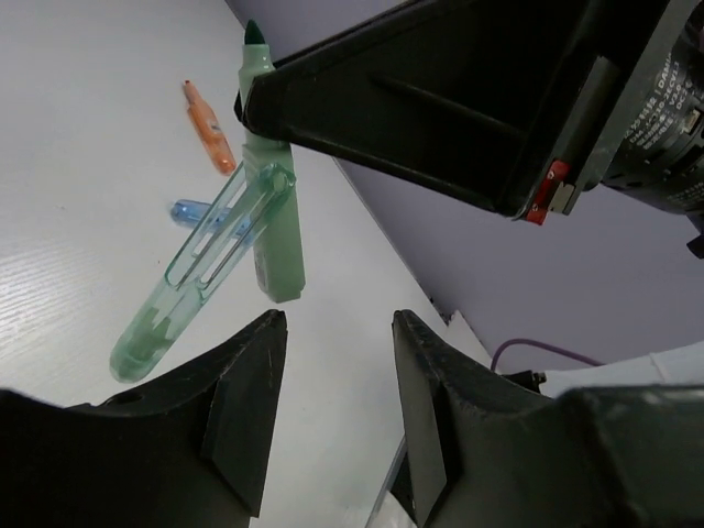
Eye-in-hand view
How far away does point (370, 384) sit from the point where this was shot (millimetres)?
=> 473
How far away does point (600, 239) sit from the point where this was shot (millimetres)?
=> 626
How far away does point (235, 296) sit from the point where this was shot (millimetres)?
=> 385
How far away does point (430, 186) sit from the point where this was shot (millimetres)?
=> 135
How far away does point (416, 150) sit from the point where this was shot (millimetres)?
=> 130
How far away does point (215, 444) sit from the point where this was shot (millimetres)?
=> 76
